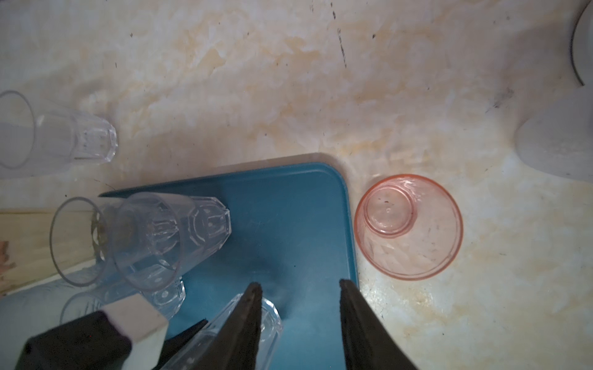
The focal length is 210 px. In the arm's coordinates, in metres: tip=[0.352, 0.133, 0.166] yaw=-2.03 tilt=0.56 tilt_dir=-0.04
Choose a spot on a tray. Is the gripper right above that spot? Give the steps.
Tray: pixel (289, 245)
Going straight down, the gripper lands at: (331, 235)
Error right in the image ~ -0.051 m
Error up in the image ~ -0.015 m
Image right, in the arm's axes = (cos(yaw), sin(yaw)) = (cos(-2.03), sin(-2.03)) = (-0.443, -0.896)
Image up, in the arm's axes = (-sin(yaw), cos(yaw)) = (0.896, -0.443)
Move = error right * image right + error up * image up = -0.051 * (-0.443, -0.896) + (-0.015) * (0.896, -0.443) = (0.009, 0.052) m
New position = tip + move = (0.352, 0.133) + (0.009, 0.052) = (0.361, 0.185) m
Length of the move = sqrt(0.009**2 + 0.052**2) = 0.053 m
Lined up (within 0.02 m)? 0.053 >= 0.02, so no
